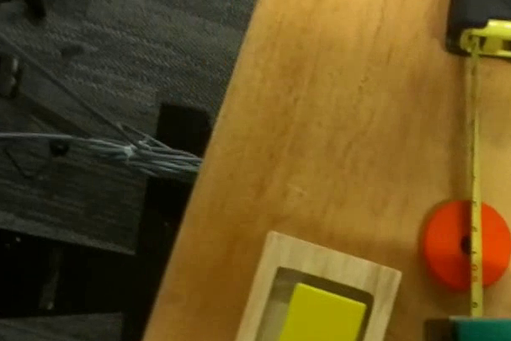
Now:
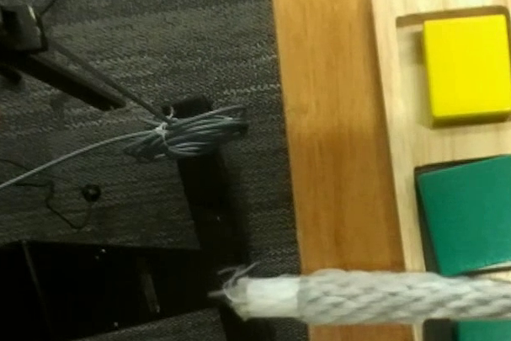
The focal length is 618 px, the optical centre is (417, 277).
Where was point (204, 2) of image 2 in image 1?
[245, 27]
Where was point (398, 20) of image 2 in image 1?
[284, 268]
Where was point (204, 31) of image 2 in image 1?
[234, 52]
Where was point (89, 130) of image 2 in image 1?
[86, 89]
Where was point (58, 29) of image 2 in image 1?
out of view
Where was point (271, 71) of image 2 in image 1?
hidden
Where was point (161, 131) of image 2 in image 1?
[128, 151]
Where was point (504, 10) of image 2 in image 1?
[374, 297]
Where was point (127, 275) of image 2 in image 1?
[33, 267]
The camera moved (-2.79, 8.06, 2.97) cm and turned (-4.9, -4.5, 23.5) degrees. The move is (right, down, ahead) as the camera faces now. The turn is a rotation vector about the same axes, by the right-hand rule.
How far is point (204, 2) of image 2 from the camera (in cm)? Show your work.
Match in image 1: (245, 27)
Lens distortion: small
Without the rotation = (245, 27) rotated by (4.9, 4.5, -23.5) degrees = (194, 54)
Parallax in y = 54 - 2 = 52 px
Pixels from centre = 54 - 277 = -223 px
Depth = (focal length · move down - pixels from centre · move ahead) / parallax = (618 · 8.06 - (-223) · 2.97) / 52 = (4981.08 - (-662.31)) / 52 = 5643.39 / 52 = 108.5 cm
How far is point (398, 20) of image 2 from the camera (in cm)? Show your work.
Match in image 1: (284, 268)
Lens distortion: small
Without the rotation = (284, 268) rotated by (4.9, 4.5, -23.5) degrees = (329, 260)
Parallax in y = 260 - 20 = 240 px
Pixels from centre = 260 - 277 = -17 px
Depth = (focal length · move down - pixels from centre · move ahead) / parallax = (618 · 8.06 - (-17) · 2.97) / 240 = (4981.08 - (-50.49)) / 240 = 5031.57 / 240 = 21.0 cm
